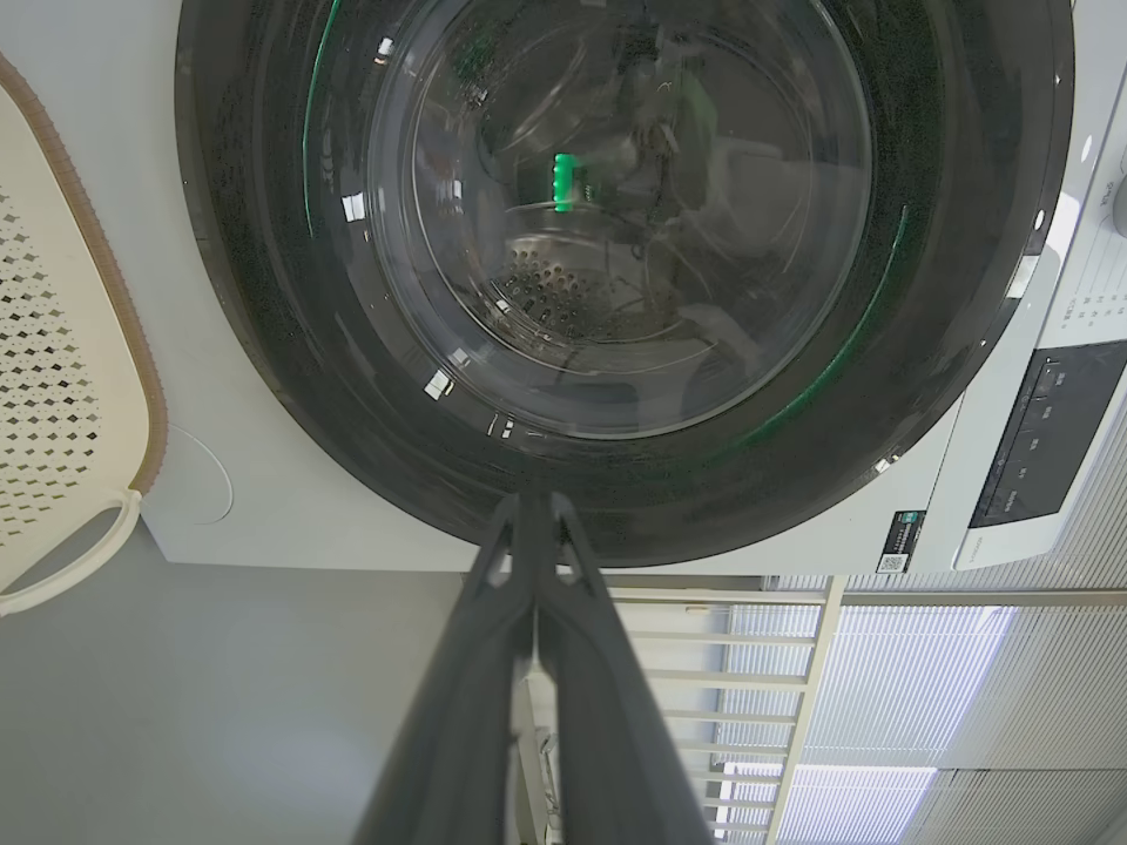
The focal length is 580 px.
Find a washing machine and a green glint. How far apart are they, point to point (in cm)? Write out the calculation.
Washing machine: pixel (652, 256), depth ≈ 35.5 cm
Green glint: pixel (564, 171), depth ≈ 34.0 cm
Difference in the image plane ≈ 7.2 cm
Depth difference = 35.5 − 34.0 = 1.5 cm
Total distance = √(difference in the image plane² + depth difference²) = √(7.2² + 1.5²) = 7.4 cm
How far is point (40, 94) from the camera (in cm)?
32.7
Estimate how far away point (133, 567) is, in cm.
51.2
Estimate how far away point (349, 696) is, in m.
0.895
